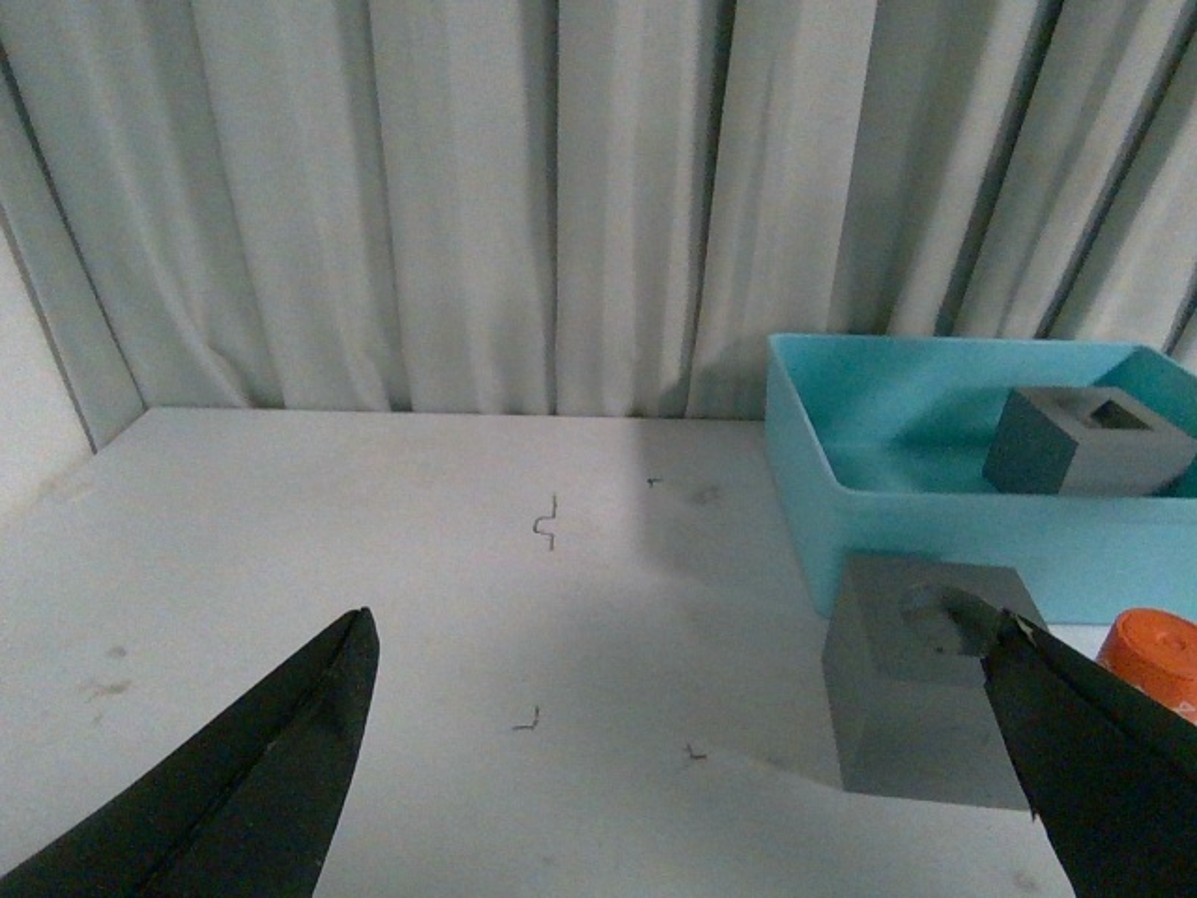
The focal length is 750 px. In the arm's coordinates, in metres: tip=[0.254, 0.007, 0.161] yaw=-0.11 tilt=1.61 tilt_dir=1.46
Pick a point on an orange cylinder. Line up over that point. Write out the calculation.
Orange cylinder: pixel (1149, 650)
Going straight down, the gripper lands: below the picture
Offset right in the picture ≈ 0.256 m
Offset up in the picture ≈ 0.185 m
Picture right, in the arm's axes = (cos(yaw), sin(yaw)) = (cos(-0.11), sin(-0.11)) = (0.994, -0.110)
Picture up, in the arm's axes = (-sin(yaw), cos(yaw)) = (0.110, 0.994)
Move = offset right × picture right + offset up × picture up = 0.256 × (0.994, -0.110) + 0.185 × (0.110, 0.994) = (0.275, 0.156) m
Goal = tip + move = (0.254, 0.007) + (0.275, 0.156) = (0.529, 0.163) m
Distance to move = √(0.275² + 0.156²) = 0.316 m
Lined up before the move (within 0.02 m)? 0.316 ≥ 0.02, so no
